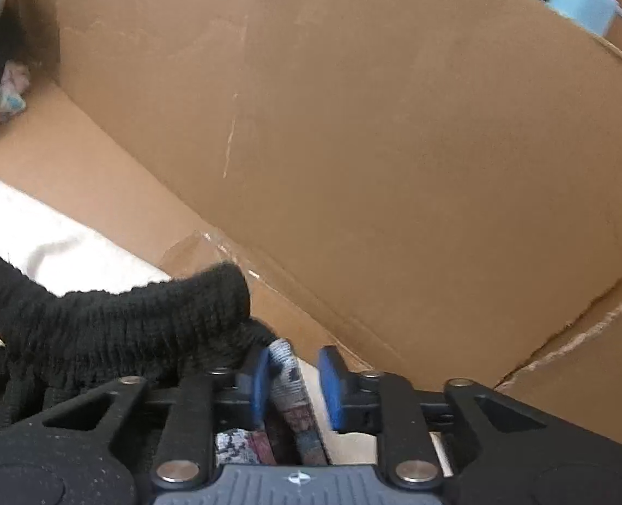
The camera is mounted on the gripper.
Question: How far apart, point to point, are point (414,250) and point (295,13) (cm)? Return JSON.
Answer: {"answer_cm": 12.2}

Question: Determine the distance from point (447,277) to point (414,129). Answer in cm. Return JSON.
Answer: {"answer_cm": 6.7}

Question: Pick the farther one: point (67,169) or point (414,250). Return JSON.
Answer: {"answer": "point (67,169)"}

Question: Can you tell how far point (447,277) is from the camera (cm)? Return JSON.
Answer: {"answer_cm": 17.5}

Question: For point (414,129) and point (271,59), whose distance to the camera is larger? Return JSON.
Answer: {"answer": "point (271,59)"}

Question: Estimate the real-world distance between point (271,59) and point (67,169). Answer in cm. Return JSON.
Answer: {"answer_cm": 22.1}

